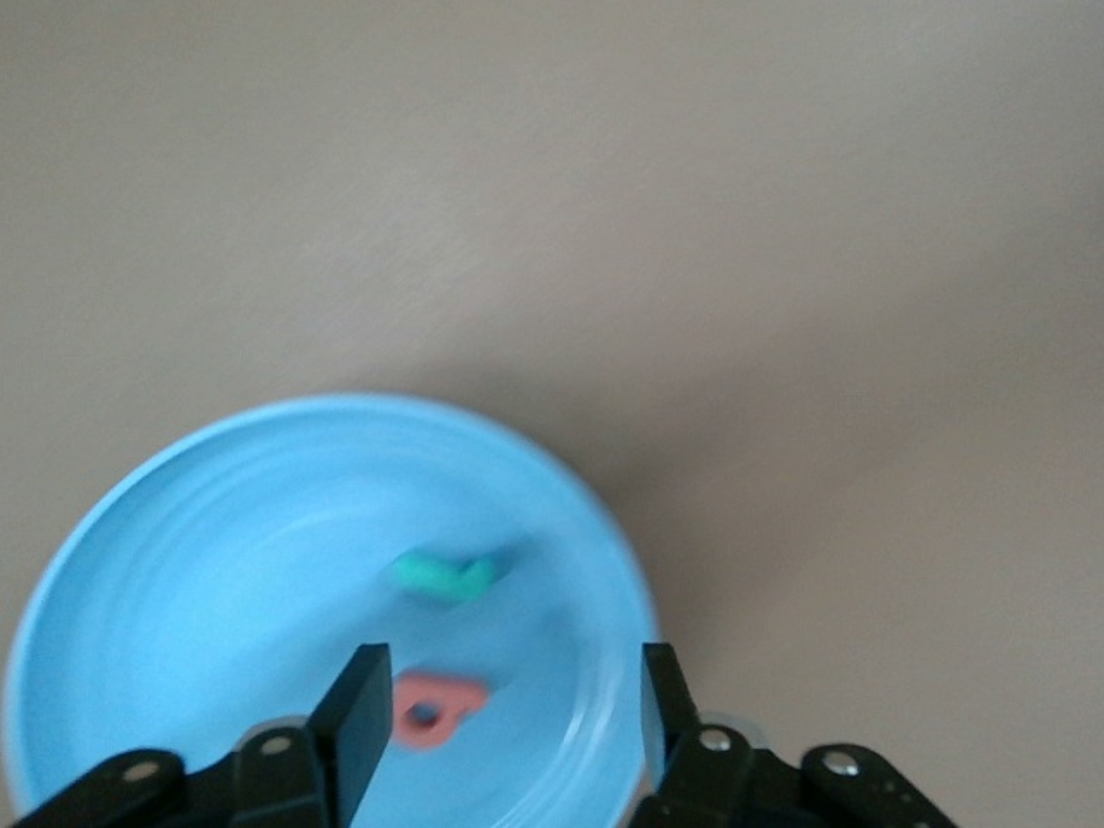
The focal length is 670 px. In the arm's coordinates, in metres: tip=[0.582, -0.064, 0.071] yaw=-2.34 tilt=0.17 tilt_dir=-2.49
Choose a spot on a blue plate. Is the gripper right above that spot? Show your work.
Blue plate: at (209, 599)
Spot straight below the gripper: (494, 579)
Error right in the image ≈ -0.094 m
Error up in the image ≈ -0.001 m
Image right, in the arm's axes = (cos(yaw), sin(yaw)) = (cos(-2.34), sin(-2.34)) = (-0.696, -0.718)
Image up, in the arm's axes = (-sin(yaw), cos(yaw)) = (0.718, -0.696)
Move = error right · image right + error up · image up = -0.094 · (-0.696, -0.718) + (-0.001) · (0.718, -0.696) = (0.065, 0.068) m
New position = tip + move = (0.582, -0.064) + (0.065, 0.068) = (0.647, 0.004) m
Distance to move = √(0.065² + 0.068²) = 0.094 m
Lined up (within 0.02 m)? 0.094 ≥ 0.02, so no
